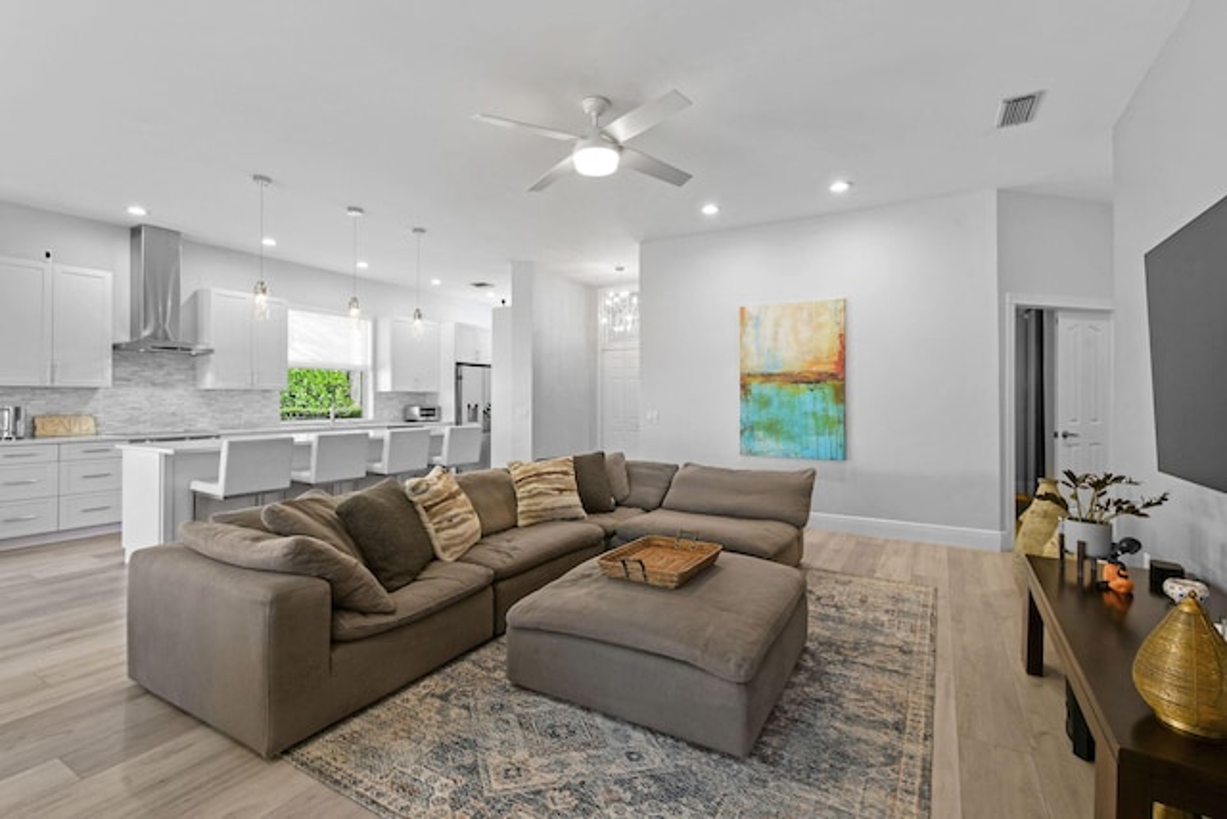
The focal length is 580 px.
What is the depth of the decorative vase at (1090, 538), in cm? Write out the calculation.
Opposite edges: (1060, 532), (1112, 532)
Real span: about 21.7 cm
Span in the image = 1112 - 1060 = 52 px
Distance = focal length * real span / span in the image = 580 * 21.7 / 52 = 242.0 cm
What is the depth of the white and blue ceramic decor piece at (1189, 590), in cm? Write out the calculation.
Opposite edges: (1163, 590), (1209, 590)
Real span: about 12.8 cm
Span in the image = 1209 - 1163 = 46 px
Distance = focal length * real span / span in the image = 580 * 12.8 / 46 = 161.4 cm
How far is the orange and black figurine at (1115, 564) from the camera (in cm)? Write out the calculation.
Opposite edges: (1128, 536), (1115, 592)
Real span: about 21.4 cm
Span in the image = sqrt((1128 - 1115)^2 + (592 - 536)^2) = 57 px
Distance = focal length * real span / span in the image = 580 * 21.4 / 57 = 217.8 cm
